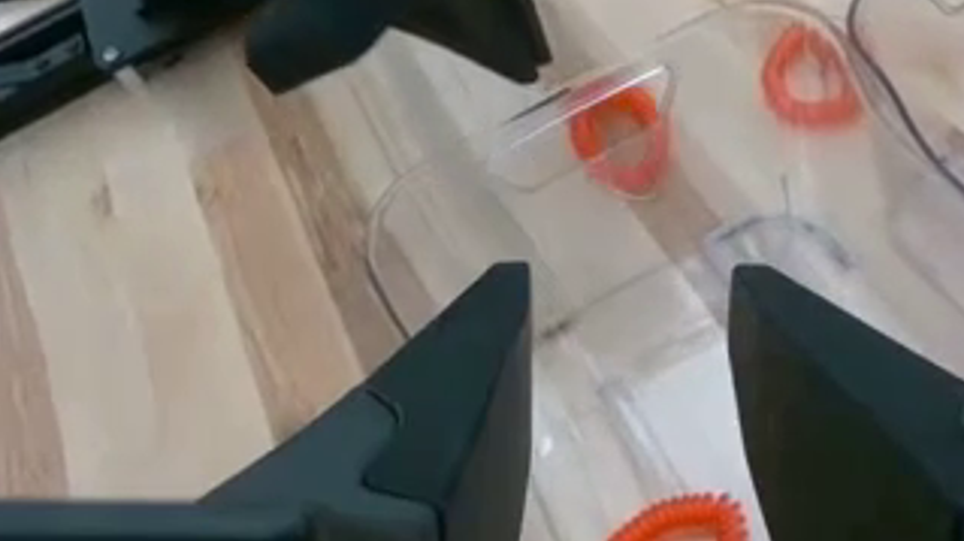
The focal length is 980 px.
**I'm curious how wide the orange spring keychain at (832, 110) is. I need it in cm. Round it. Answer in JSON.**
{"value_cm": 4}

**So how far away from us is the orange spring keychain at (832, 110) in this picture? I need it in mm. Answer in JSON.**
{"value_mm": 426}

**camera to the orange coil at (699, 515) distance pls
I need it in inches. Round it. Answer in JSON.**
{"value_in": 13}

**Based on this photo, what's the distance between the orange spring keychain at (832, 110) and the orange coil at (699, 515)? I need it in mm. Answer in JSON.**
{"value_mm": 185}

